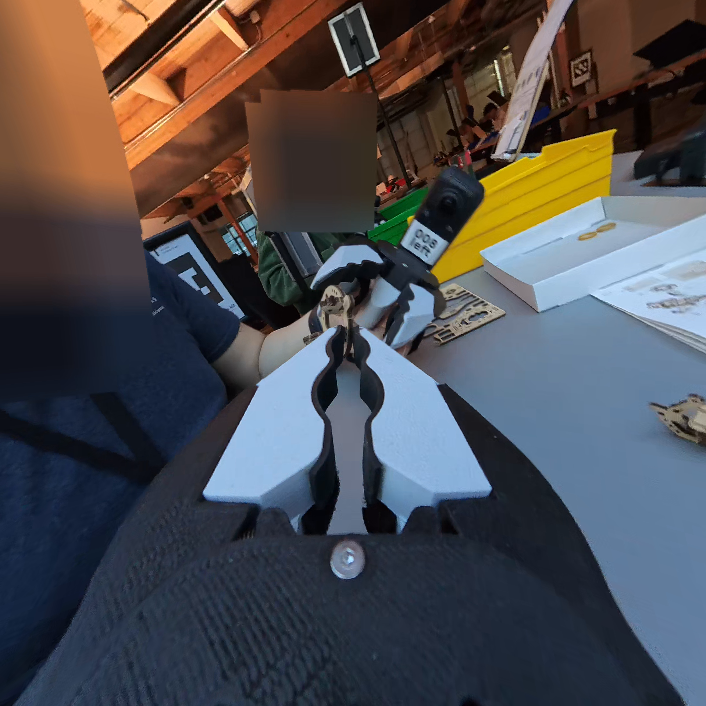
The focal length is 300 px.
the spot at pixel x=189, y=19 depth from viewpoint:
2.80 m
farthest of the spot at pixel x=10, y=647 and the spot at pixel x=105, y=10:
the spot at pixel x=105, y=10
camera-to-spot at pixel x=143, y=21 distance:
3.15 m
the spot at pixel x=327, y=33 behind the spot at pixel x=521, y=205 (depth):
3.37 m
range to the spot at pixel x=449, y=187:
0.25 m
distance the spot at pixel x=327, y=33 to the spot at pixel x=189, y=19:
1.86 m
